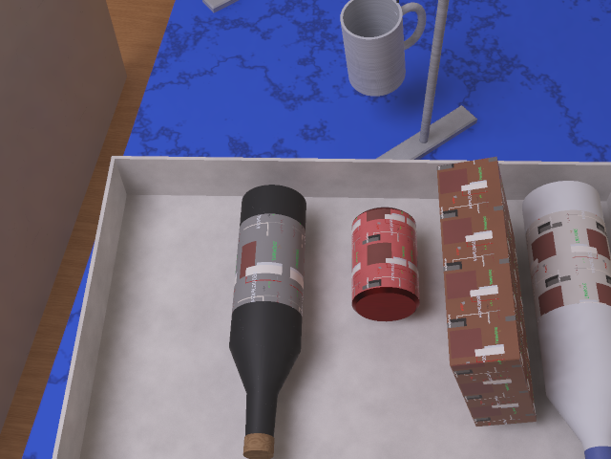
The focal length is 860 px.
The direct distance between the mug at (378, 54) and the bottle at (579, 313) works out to 36.1 centimetres.
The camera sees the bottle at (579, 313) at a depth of 86.9 centimetres.
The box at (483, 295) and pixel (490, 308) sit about 1.6 centimetres from each other.
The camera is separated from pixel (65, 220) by 179.8 centimetres.
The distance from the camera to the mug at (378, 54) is 97.7 centimetres.
